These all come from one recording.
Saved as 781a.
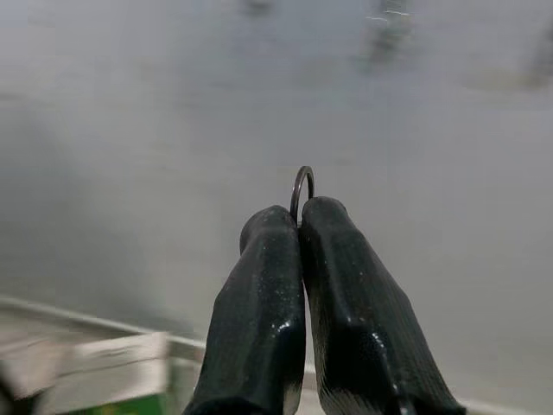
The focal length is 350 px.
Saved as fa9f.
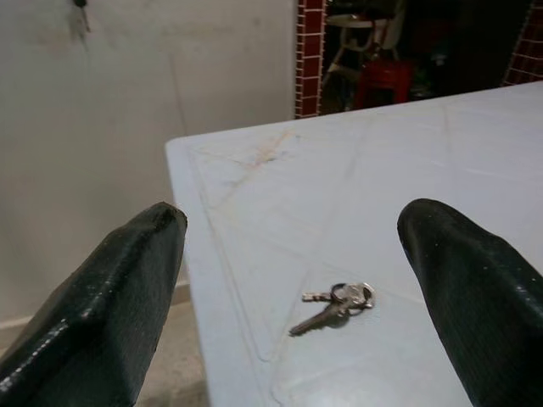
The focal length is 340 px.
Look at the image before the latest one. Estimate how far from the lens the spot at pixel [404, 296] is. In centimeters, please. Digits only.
6.4
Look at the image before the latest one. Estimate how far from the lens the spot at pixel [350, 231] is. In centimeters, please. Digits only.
7.6
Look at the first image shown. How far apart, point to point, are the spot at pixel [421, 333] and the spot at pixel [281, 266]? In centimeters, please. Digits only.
2.8
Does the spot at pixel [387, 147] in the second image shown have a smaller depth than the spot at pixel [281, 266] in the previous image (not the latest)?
No.
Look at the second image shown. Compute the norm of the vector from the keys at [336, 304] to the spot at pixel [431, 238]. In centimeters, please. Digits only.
17.0
